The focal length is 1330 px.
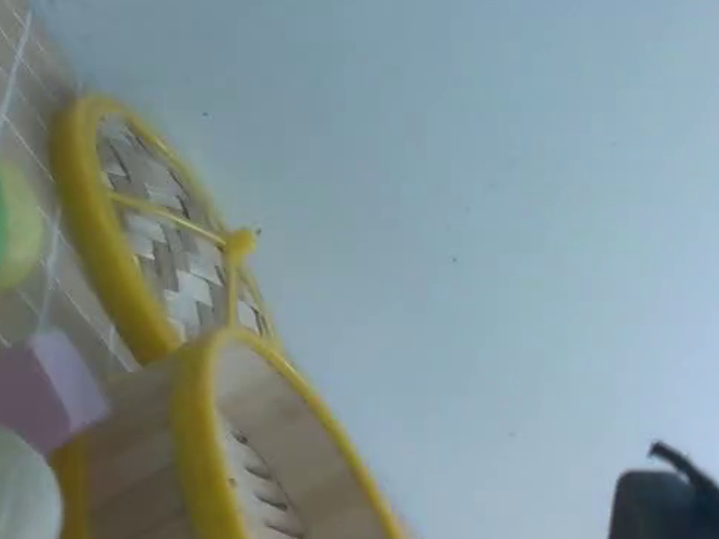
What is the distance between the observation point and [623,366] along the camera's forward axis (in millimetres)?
912

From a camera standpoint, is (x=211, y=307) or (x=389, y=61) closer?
(x=211, y=307)

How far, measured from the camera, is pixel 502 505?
3.158 feet

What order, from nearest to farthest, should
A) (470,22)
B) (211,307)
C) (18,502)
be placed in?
(18,502), (211,307), (470,22)

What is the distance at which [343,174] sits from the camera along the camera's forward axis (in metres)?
0.821

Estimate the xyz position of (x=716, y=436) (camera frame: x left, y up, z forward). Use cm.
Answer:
(-24.7, -11.6, 95.0)

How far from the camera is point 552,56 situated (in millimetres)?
795

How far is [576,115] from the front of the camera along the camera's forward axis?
816mm

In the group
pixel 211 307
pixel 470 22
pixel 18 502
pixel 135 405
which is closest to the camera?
pixel 18 502

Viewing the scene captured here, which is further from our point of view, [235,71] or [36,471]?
[235,71]

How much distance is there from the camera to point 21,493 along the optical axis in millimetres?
366

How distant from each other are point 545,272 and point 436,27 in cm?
18.4

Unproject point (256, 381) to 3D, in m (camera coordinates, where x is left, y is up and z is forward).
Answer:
(0.045, -0.049, 0.584)

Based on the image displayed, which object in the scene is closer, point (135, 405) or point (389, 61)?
point (135, 405)

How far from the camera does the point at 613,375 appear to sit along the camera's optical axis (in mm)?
915

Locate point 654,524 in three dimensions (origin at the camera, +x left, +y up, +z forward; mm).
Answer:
(-23, -20, 106)

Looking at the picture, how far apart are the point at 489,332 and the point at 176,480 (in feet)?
1.561

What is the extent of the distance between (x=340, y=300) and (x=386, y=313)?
3.2 cm

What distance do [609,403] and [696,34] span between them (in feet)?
0.871

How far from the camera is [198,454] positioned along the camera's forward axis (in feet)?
1.433

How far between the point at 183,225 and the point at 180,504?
0.968ft

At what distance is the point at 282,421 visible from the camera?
2.000ft

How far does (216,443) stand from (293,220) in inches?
15.72
